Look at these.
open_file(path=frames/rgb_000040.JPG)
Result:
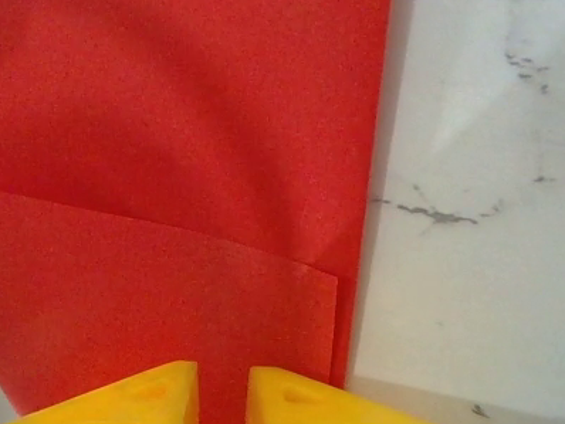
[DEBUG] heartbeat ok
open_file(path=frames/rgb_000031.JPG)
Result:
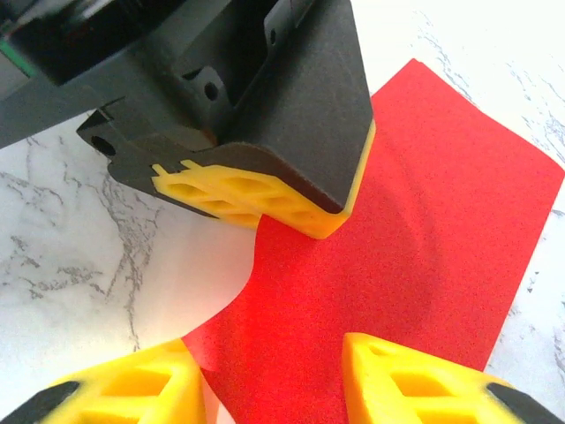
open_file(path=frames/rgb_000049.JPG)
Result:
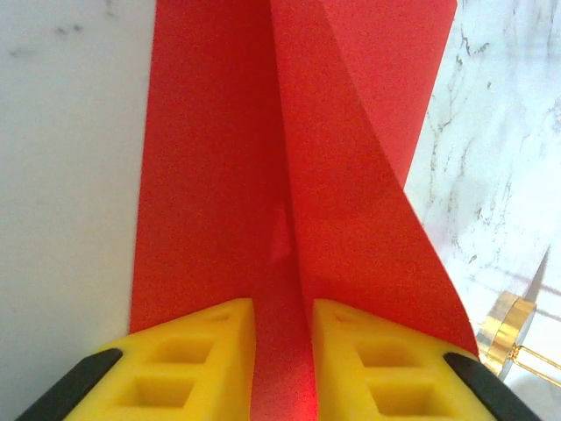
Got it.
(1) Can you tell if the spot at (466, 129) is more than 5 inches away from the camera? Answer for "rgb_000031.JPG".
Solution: yes
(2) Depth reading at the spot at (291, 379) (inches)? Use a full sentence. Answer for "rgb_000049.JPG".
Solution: Along the camera's viewing axis, the spot at (291, 379) is 4.5 inches out.
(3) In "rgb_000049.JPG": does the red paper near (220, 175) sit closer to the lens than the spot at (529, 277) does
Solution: yes
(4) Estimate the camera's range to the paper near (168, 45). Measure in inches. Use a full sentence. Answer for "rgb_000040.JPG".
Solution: Along the camera's viewing axis, the paper near (168, 45) is 3.7 inches out.
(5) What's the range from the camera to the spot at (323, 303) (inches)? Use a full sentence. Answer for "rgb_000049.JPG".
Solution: From the lens, the spot at (323, 303) is about 3.4 inches away.
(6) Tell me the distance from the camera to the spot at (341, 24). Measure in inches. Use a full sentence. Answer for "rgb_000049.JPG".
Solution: The spot at (341, 24) sits 3.2 inches from the camera.
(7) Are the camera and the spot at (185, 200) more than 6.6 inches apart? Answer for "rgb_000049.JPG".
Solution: no
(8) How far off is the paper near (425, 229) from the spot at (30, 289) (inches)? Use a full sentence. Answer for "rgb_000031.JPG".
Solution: From the spot at (30, 289) to the paper near (425, 229) it is 5.5 inches.
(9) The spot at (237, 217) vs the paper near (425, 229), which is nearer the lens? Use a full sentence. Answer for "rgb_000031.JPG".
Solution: Looking at the spot at (237, 217) and the paper near (425, 229), the camera sits closer to the spot at (237, 217).
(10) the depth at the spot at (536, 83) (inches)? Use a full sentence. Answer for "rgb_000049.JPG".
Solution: The range from the camera to the spot at (536, 83) is 8.2 inches.
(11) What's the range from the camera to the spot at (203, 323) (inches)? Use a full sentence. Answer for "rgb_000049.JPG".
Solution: The camera is separated from the spot at (203, 323) by 3.0 inches.
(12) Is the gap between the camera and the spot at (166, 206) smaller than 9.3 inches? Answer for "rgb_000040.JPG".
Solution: yes
